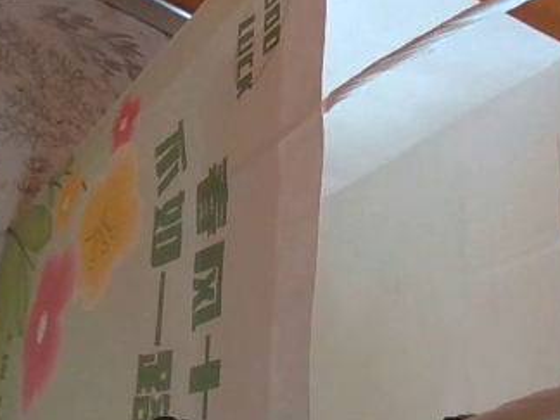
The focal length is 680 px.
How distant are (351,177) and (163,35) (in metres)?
0.261

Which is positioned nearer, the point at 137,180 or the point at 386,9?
the point at 386,9

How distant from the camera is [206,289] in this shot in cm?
15.7

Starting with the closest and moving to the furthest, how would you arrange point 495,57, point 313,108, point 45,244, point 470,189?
point 313,108
point 495,57
point 470,189
point 45,244

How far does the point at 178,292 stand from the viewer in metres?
0.170

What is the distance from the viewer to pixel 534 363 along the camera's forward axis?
20.0 cm

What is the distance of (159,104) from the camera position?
0.217m

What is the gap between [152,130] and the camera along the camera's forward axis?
21.6cm

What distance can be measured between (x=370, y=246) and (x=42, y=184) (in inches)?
8.29

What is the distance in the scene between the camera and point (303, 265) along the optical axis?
12.4 cm

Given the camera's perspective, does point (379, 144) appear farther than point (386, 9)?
Yes

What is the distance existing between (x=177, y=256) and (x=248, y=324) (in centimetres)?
4.6

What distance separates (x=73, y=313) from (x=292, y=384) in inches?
5.38

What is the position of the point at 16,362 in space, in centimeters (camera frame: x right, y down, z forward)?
(-10.5, 6.1, 27.3)

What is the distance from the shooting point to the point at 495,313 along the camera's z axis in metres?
0.214

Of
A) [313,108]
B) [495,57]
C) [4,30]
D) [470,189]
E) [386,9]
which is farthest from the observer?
[4,30]

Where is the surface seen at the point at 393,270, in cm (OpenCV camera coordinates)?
(4.1, 2.2, 24.4)

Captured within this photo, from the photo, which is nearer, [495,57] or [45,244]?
[495,57]

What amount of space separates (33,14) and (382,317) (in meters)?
0.298

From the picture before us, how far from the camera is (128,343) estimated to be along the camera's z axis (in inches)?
7.47

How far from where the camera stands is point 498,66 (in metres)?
0.213

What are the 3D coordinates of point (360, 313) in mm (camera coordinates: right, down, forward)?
(30, 38, 248)

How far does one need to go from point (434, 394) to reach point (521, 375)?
0.032 meters
